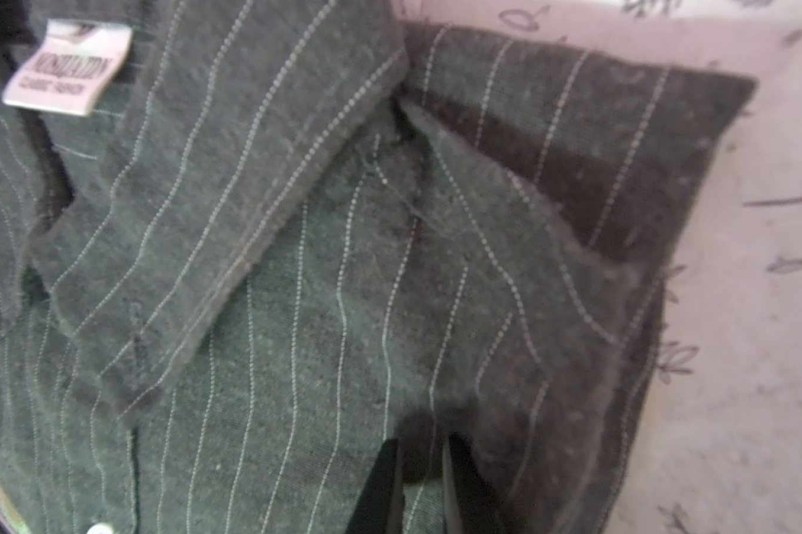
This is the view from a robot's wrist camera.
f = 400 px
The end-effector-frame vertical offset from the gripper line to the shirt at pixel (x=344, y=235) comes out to 48 mm up.
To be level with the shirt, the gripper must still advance 17 mm.
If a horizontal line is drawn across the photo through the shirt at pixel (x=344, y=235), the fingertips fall below it.
